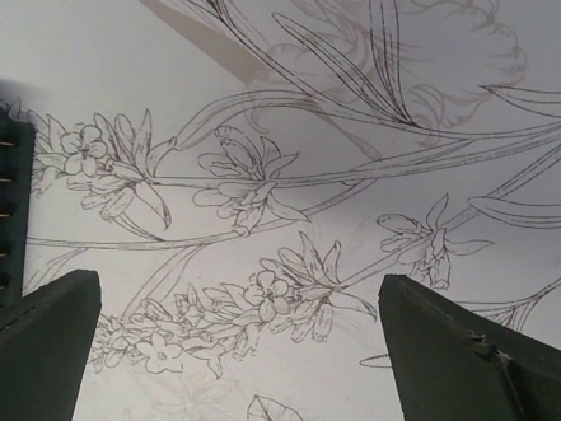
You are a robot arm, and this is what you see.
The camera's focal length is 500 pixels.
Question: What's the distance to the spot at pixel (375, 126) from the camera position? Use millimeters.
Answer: Roughly 205 mm from the viewpoint.

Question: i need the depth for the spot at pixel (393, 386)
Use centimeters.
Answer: Depth: 21.8 cm.

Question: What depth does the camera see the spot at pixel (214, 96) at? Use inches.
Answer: 8.1 in or so.

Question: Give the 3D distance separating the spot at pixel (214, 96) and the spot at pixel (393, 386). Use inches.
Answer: Just about 5.7 in.

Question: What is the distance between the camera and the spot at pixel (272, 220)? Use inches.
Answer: Estimated at 8.3 in.

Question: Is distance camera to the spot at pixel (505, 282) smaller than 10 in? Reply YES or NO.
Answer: YES

